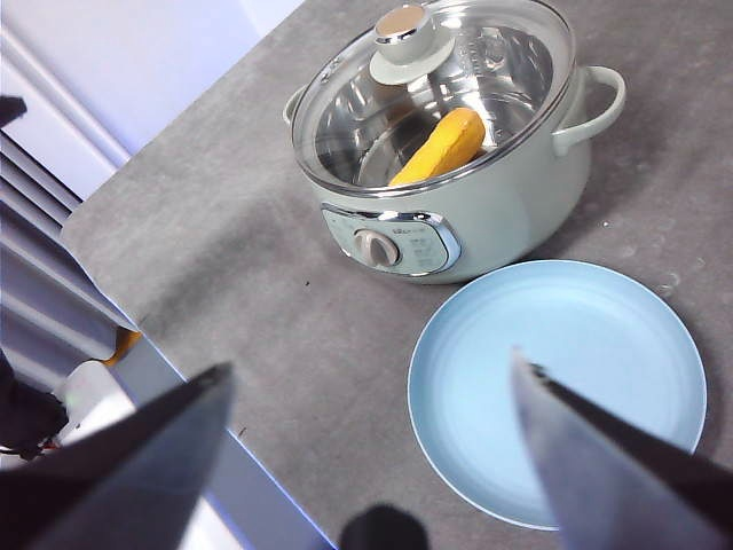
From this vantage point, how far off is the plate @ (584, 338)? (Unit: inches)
The depth is 15.6 in.
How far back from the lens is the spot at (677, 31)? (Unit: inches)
Depth: 22.0 in.
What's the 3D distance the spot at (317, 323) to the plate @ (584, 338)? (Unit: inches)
The distance is about 9.5 in.
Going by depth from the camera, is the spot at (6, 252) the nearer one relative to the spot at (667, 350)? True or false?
False
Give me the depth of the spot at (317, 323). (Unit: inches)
19.9 in from the camera.
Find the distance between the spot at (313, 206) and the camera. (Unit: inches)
Maybe 24.0 in.
